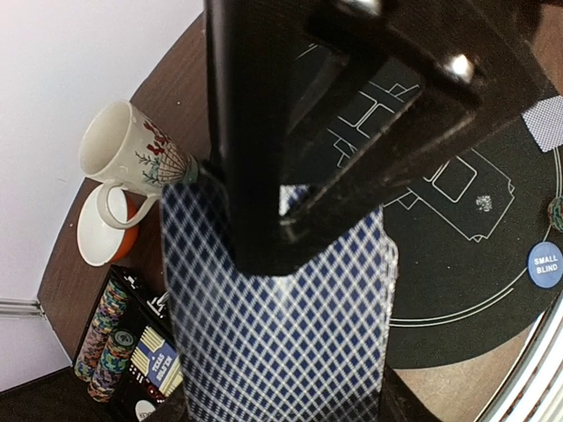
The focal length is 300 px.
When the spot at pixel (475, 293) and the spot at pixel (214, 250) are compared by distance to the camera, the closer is the spot at pixel (214, 250).
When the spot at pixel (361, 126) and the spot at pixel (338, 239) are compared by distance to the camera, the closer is the spot at pixel (338, 239).
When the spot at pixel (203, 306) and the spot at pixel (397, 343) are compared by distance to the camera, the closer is the spot at pixel (203, 306).
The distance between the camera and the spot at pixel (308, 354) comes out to 6.7 centimetres.
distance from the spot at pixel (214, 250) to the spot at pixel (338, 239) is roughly 2.8 centimetres
